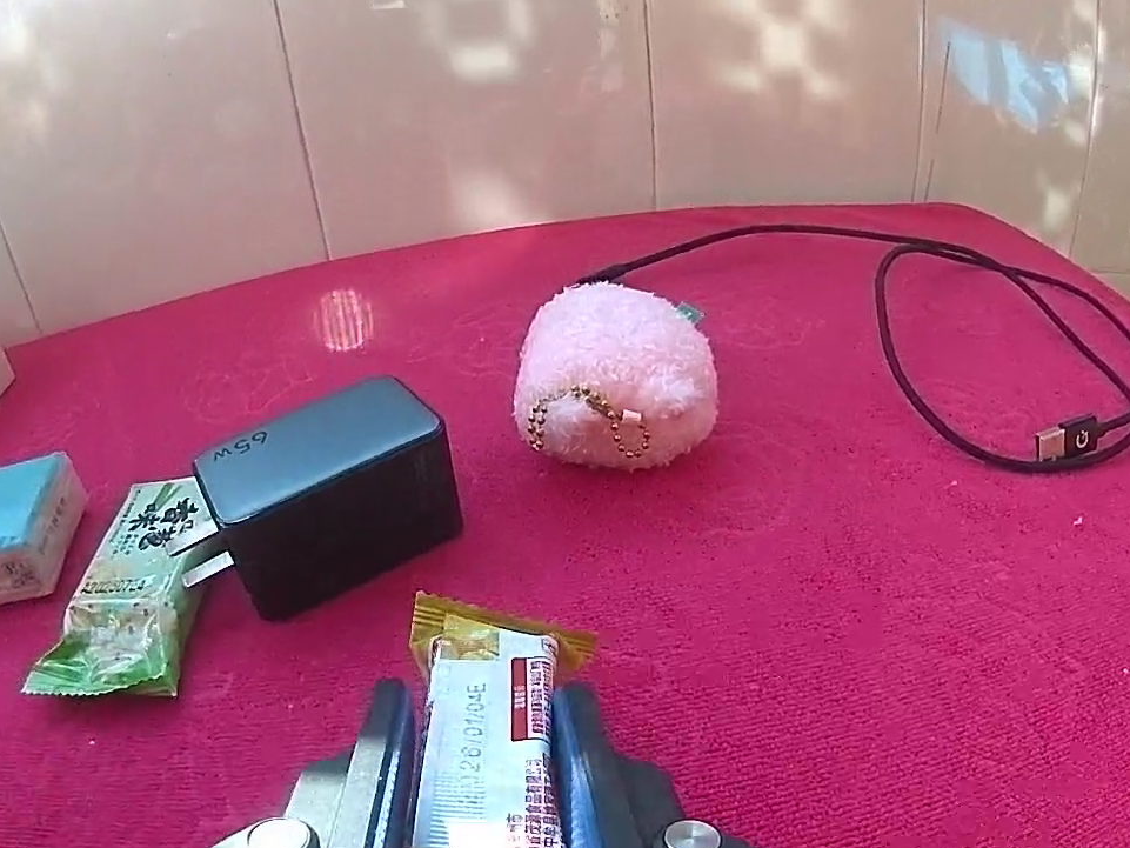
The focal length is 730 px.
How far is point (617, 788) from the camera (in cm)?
9.1
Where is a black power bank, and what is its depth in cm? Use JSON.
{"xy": [320, 499], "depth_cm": 17.9}
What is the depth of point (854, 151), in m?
0.375
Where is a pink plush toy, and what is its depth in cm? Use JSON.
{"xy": [614, 387], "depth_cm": 19.6}
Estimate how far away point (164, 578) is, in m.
0.196
